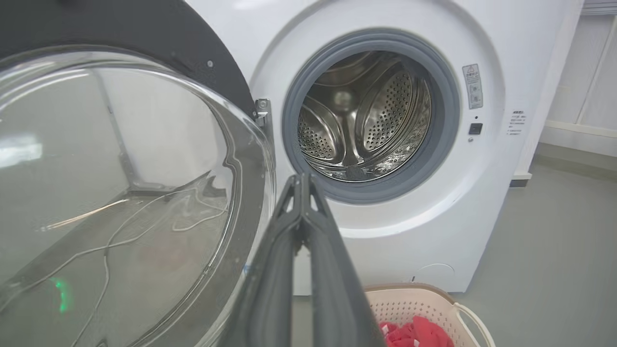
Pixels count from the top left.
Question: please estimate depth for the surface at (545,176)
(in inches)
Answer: The depth of the surface at (545,176) is 49.1in.

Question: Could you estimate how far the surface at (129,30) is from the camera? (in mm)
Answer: The estimated depth of the surface at (129,30) from the camera is 210mm.

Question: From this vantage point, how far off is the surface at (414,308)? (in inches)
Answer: The distance from the camera to the surface at (414,308) is 20.9in.

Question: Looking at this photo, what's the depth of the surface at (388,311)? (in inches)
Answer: The depth of the surface at (388,311) is 21.1in.

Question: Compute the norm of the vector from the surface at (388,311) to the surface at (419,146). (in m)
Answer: Measured in 3D, the distance from the surface at (388,311) to the surface at (419,146) is 0.381m.

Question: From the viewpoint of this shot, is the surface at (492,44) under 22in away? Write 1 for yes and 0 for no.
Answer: 1

